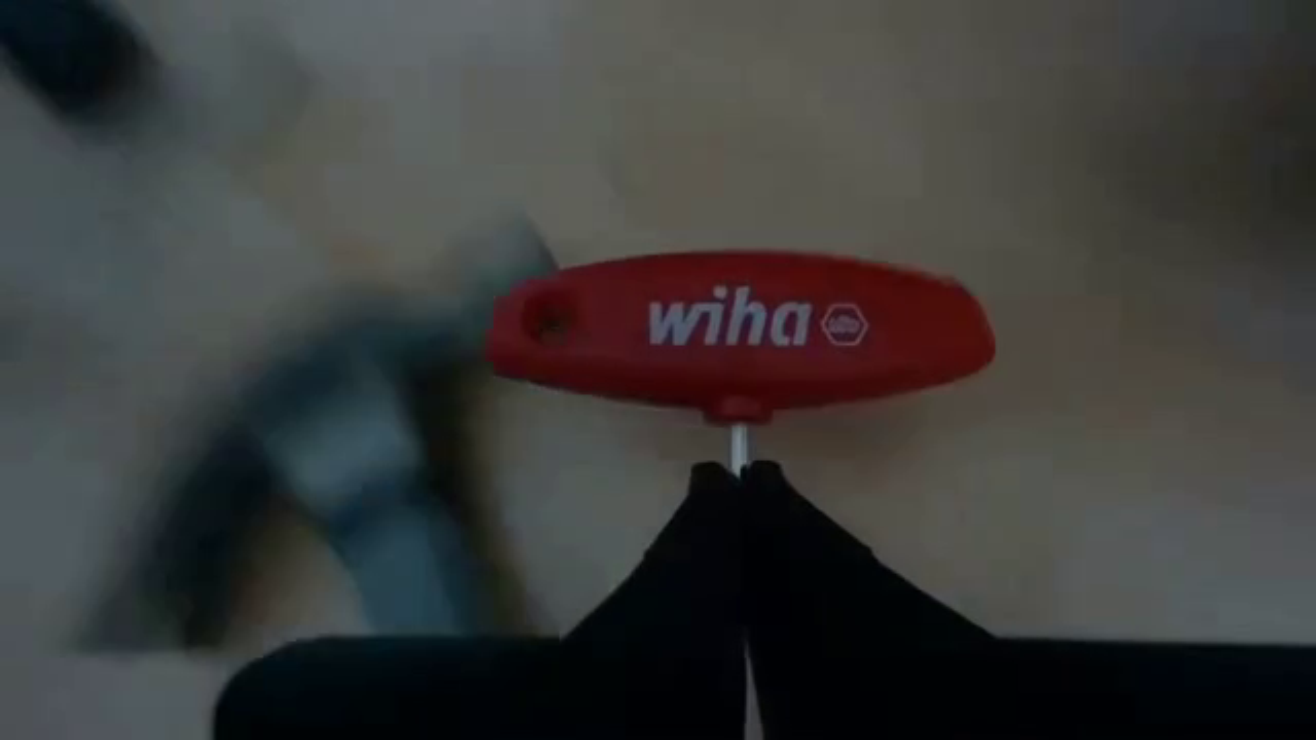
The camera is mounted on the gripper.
The red handle located at 737,336, length end to end (centimeters)?
=> approximately 7.9 centimetres
So how far away from us is the red handle located at 737,336 in this picture (centimeters)?
=> approximately 9.9 centimetres
Planning a pinch grasp on the red handle located at 737,336: how wide is it (centimeters)?
=> approximately 2.5 centimetres
